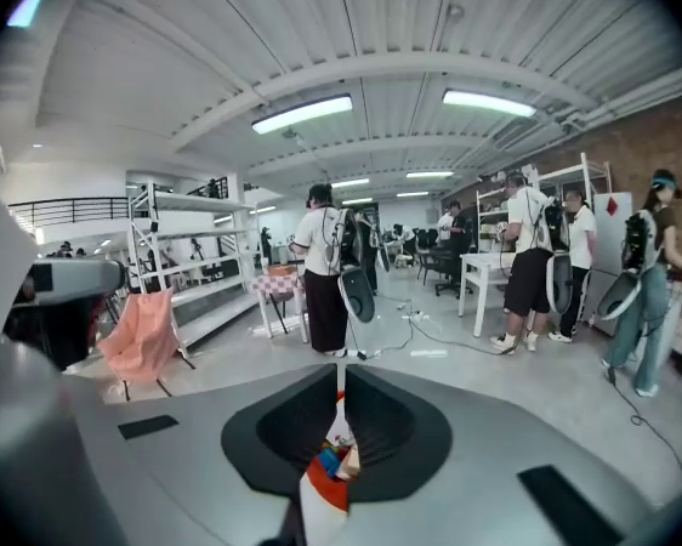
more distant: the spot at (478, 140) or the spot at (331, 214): The spot at (478, 140).
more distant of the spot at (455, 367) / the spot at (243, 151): The spot at (243, 151).
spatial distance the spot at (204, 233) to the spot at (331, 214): 1.90 m.
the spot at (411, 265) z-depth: 4.79 m.
